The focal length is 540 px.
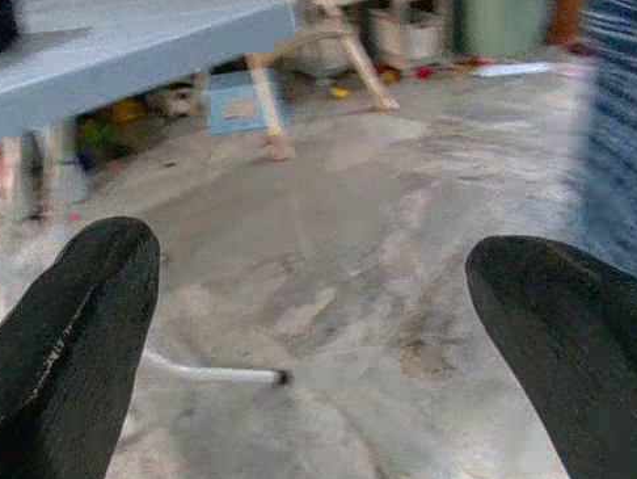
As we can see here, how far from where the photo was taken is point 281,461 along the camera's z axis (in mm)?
925

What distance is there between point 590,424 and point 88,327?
0.219 ft

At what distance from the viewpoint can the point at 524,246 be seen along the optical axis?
92 mm

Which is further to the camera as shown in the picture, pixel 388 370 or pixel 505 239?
pixel 388 370

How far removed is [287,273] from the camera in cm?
129.6

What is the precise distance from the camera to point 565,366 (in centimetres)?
7.6

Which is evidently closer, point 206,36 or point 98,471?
point 98,471

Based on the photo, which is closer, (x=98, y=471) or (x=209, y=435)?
(x=98, y=471)

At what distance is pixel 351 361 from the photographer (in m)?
1.074

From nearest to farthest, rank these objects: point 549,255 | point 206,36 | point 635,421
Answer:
point 635,421 < point 549,255 < point 206,36

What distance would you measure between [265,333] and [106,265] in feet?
3.597

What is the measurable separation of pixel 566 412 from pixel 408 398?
0.966 metres

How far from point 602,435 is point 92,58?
22.83 inches

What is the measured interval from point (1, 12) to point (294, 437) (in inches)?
30.79

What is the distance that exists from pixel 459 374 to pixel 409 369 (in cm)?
9.3

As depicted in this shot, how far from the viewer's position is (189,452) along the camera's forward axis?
0.952m

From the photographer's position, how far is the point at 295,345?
1119mm

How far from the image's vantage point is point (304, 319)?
1.176 m

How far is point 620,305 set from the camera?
70mm

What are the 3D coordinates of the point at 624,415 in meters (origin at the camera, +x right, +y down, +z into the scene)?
(0.037, 0.021, 0.066)

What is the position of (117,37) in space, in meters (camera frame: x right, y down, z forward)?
(-0.230, -0.231, 0.589)

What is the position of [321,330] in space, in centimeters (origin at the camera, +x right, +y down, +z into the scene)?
(0.6, 19.3, 114.7)

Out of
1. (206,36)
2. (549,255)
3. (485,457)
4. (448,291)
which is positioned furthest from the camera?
(448,291)
